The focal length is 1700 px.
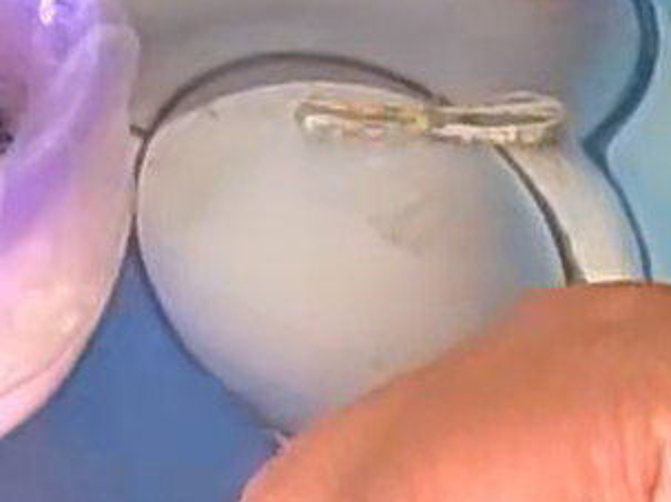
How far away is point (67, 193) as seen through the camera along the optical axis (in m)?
0.29

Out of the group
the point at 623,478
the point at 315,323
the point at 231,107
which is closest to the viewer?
the point at 623,478

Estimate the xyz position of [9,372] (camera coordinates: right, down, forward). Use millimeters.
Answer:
(-58, 22, 301)

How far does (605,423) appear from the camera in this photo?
204mm

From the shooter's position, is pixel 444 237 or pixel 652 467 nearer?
pixel 652 467

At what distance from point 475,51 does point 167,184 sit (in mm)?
90

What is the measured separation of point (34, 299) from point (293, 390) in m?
0.09

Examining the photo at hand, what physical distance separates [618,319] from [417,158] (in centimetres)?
19.5

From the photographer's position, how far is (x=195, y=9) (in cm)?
43.8

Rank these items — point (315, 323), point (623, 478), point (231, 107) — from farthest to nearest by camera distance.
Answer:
point (231, 107) → point (315, 323) → point (623, 478)

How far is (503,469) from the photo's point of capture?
0.20m

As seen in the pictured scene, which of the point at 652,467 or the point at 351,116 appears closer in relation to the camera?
the point at 652,467

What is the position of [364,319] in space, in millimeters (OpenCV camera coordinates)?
(6, 15, 380)

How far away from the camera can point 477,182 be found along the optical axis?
0.41 m

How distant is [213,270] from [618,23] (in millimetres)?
130

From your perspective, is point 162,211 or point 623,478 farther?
point 162,211

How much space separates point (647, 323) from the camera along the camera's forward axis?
0.21 metres

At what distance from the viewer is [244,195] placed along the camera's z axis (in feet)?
1.32

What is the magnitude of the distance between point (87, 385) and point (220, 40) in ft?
0.35

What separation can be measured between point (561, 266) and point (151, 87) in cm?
11.1

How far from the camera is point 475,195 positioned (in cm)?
40.2

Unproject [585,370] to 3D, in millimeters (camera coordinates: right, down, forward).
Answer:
(30, 14, 211)

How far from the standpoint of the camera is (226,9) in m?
0.44
